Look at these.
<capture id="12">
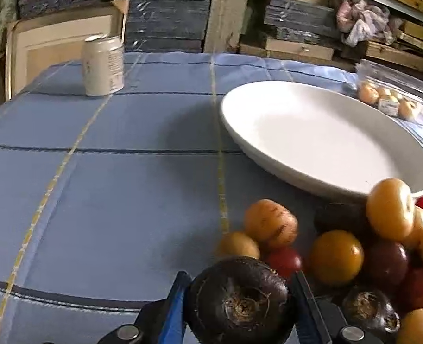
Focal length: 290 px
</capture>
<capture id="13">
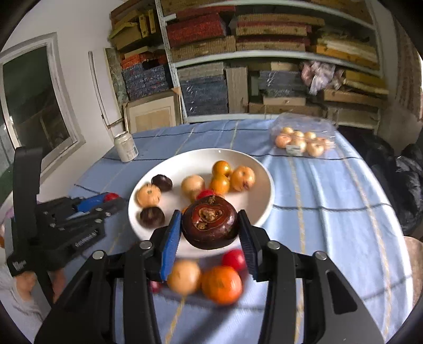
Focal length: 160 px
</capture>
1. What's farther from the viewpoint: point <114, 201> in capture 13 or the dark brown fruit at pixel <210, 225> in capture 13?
point <114, 201> in capture 13
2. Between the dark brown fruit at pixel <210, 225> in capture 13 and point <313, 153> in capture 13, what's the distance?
14 inches
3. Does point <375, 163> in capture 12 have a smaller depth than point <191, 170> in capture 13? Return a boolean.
true
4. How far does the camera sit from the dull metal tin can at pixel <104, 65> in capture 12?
15 inches
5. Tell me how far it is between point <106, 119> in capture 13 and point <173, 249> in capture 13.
65 inches
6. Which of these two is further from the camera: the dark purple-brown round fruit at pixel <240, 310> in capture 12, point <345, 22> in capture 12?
point <345, 22> in capture 12
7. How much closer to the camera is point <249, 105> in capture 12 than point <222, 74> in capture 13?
31 inches
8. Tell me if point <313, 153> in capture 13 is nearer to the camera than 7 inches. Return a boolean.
false
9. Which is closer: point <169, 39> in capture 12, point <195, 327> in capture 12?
point <195, 327> in capture 12
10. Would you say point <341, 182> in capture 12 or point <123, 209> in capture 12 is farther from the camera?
point <341, 182> in capture 12
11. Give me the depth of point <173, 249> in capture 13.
3 inches
